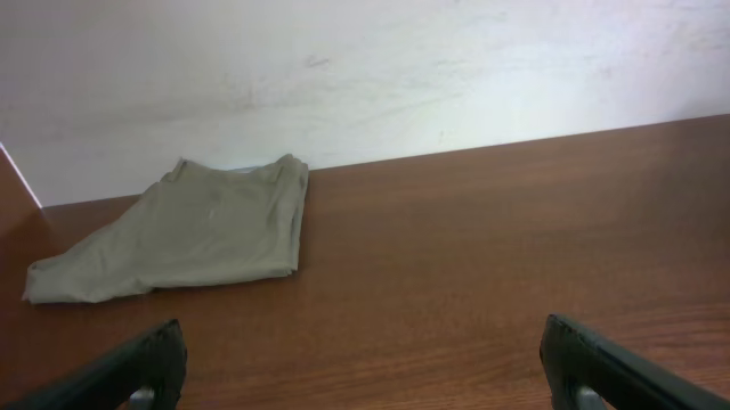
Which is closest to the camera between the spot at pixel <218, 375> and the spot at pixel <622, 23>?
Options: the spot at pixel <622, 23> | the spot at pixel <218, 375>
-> the spot at pixel <218, 375>
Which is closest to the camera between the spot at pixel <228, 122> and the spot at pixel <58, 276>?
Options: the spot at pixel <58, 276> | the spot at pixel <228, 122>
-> the spot at pixel <58, 276>
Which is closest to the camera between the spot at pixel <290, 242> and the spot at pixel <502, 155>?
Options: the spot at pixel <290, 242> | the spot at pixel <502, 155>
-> the spot at pixel <290, 242>
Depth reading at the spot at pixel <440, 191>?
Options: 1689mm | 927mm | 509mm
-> 509mm
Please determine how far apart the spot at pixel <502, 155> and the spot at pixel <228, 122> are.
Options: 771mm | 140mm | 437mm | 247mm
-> 437mm
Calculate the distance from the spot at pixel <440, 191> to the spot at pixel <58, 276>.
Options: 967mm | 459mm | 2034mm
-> 459mm
